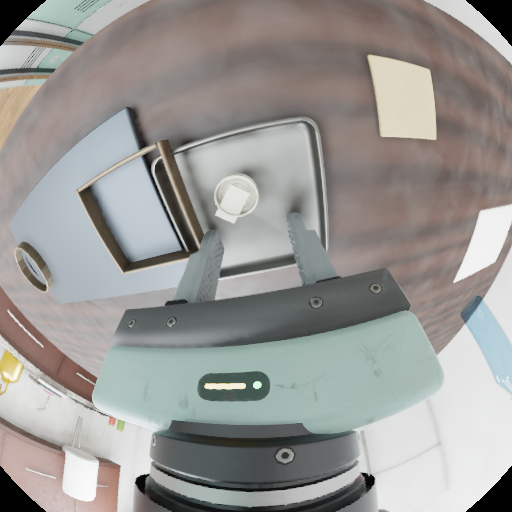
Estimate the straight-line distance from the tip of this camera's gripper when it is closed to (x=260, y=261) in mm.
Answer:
29

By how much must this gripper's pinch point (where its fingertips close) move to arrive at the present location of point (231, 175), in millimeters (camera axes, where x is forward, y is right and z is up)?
(-40, -13, 30)

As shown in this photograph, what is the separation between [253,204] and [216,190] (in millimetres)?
25

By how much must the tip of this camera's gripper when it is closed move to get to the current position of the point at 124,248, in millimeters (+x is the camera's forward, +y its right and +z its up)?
(1, -117, -11)

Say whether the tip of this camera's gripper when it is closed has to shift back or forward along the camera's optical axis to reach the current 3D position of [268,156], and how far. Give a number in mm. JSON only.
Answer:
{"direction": "back", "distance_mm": 32}

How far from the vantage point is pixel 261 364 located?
1.80 inches

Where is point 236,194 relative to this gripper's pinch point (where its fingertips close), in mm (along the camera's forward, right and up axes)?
(-32, -10, 20)

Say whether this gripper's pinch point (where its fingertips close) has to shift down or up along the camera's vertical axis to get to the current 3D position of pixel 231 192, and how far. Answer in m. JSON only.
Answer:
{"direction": "up", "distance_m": 0.021}

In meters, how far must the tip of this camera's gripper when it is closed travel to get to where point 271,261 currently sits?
0.03

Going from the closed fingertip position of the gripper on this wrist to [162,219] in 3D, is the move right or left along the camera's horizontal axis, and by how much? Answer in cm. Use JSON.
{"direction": "left", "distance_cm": 6.9}

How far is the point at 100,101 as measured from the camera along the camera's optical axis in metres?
0.08

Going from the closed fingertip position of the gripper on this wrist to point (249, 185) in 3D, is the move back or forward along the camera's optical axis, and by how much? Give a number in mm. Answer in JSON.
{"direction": "back", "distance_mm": 33}

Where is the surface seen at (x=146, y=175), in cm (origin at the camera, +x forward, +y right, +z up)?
(11.7, -7.7, 5.6)

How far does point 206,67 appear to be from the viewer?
3.27 inches

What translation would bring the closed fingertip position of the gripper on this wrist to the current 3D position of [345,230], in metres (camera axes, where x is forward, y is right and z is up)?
(0.005, 0.078, 0.004)

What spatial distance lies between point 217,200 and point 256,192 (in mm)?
25

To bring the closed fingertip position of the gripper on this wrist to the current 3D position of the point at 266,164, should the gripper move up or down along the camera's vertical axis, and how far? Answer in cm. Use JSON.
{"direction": "up", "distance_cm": 4.3}

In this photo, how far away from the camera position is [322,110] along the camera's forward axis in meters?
0.10

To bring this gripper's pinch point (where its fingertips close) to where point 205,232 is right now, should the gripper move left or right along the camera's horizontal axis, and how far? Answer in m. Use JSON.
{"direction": "left", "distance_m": 0.038}

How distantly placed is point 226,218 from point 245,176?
3.1 centimetres
